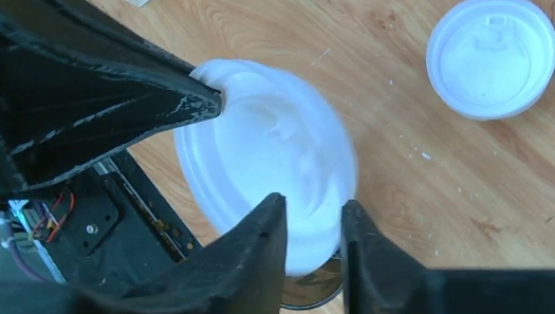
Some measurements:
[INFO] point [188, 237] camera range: 0.48 m.
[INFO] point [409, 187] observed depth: 0.37 m.
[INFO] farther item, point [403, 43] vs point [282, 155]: Point [403, 43].
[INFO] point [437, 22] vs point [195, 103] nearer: Point [195, 103].
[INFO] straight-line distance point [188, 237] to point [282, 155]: 0.31 m.
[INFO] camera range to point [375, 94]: 0.39 m.
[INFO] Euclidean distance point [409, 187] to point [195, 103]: 0.24 m.
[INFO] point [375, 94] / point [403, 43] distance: 0.05 m.
